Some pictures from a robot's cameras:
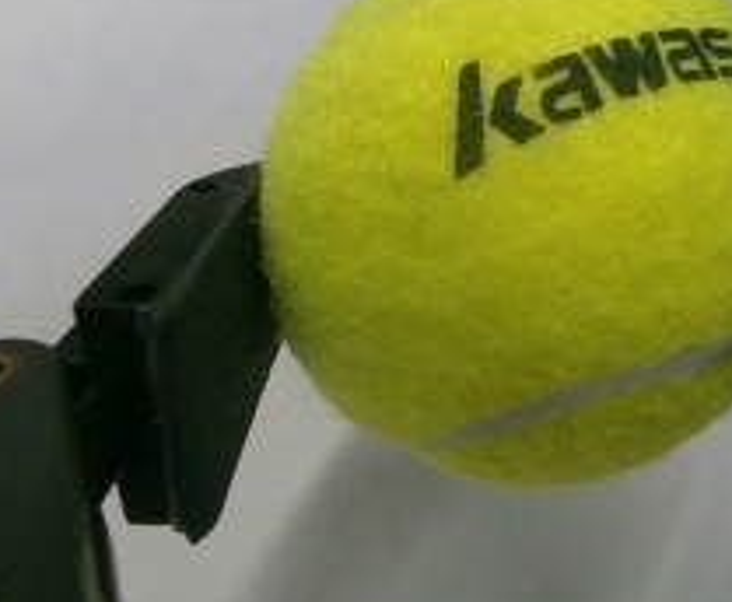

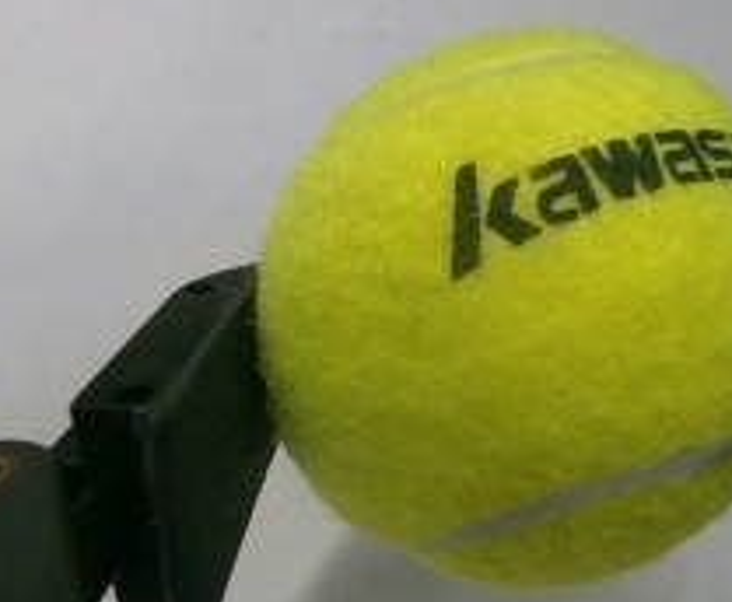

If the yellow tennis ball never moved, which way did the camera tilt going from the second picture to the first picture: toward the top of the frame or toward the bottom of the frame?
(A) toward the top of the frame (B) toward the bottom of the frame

B

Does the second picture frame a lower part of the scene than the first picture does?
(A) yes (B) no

B

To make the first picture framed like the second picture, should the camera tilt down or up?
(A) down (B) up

B

